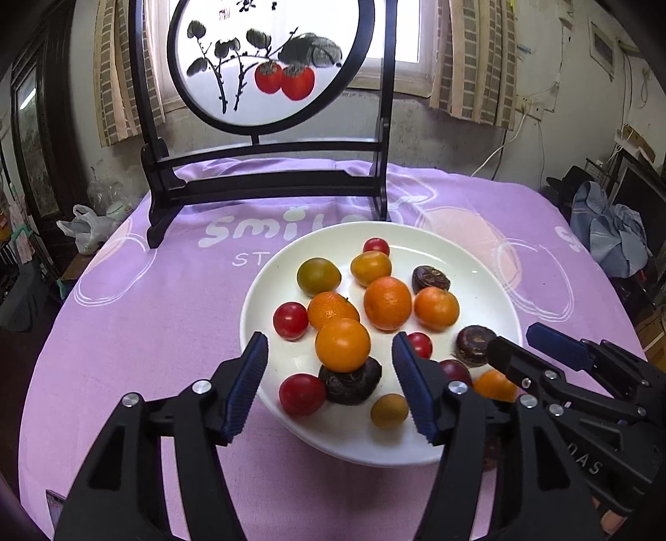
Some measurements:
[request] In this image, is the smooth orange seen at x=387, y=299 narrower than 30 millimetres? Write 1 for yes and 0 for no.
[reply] 0
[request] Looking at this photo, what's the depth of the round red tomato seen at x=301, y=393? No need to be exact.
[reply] 151 millimetres
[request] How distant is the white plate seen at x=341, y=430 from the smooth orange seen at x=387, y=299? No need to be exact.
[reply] 110 millimetres
